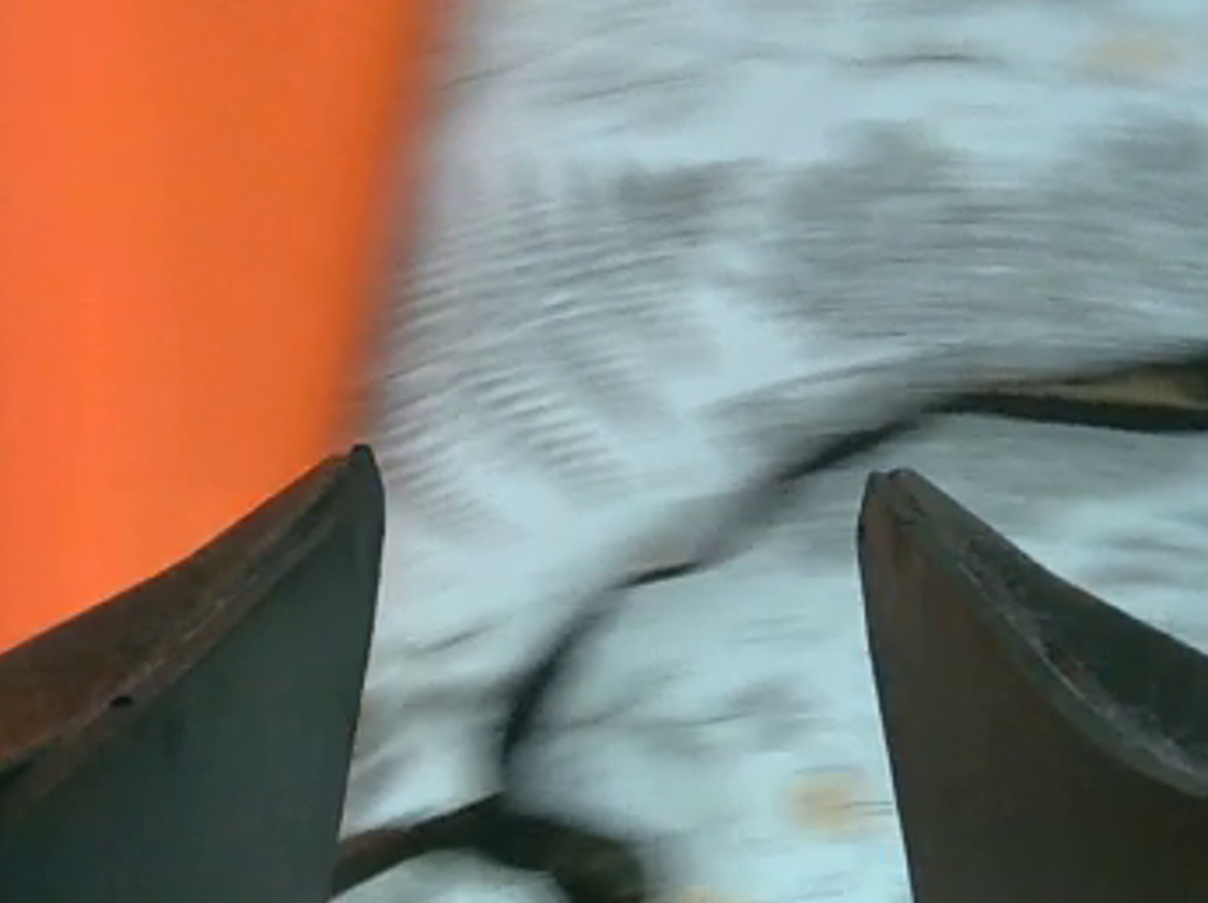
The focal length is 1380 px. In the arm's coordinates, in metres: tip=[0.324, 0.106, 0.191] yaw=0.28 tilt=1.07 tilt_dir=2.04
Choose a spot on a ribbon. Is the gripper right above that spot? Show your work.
Ribbon: at (1188, 397)
Spot straight below the gripper: (876, 527)
Error right in the picture ≈ 0.068 m
Error up in the picture ≈ 0.028 m
Picture right, in the arm's axes = (cos(yaw), sin(yaw)) = (cos(0.28), sin(0.28)) = (0.961, 0.276)
Picture up, in the arm's axes = (-sin(yaw), cos(yaw)) = (-0.276, 0.961)
Move = error right × picture right + error up × picture up = 0.068 × (0.961, 0.276) + 0.028 × (-0.276, 0.961) = (0.058, 0.046) m
Target = tip + move = (0.324, 0.106) + (0.058, 0.046) = (0.382, 0.152) m
Length of the move = √(0.058² + 0.046²) = 0.074 m
Lined up (within 0.02 m)? 0.074 ≥ 0.02, so no
